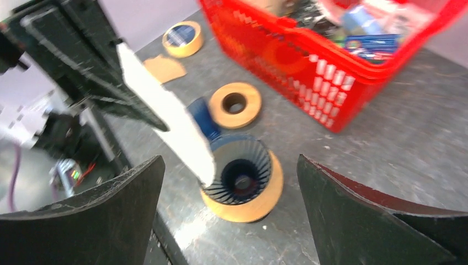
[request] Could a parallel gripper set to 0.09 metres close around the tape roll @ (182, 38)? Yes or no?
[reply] no
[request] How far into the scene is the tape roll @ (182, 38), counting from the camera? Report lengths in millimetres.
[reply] That's 670 millimetres.
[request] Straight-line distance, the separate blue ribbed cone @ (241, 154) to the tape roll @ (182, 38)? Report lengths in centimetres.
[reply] Straight line: 46.6 centimetres.
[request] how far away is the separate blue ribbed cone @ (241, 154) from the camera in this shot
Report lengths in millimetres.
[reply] 348 millimetres from the camera.
